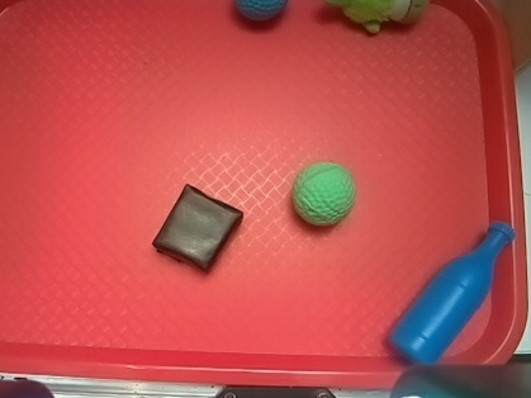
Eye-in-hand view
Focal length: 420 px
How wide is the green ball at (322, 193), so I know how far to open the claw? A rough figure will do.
approximately 4 cm

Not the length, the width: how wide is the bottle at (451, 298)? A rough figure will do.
approximately 3 cm

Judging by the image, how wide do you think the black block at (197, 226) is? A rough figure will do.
approximately 4 cm

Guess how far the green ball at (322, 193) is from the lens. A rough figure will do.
approximately 26 cm

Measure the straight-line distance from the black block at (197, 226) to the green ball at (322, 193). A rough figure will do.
approximately 8 cm

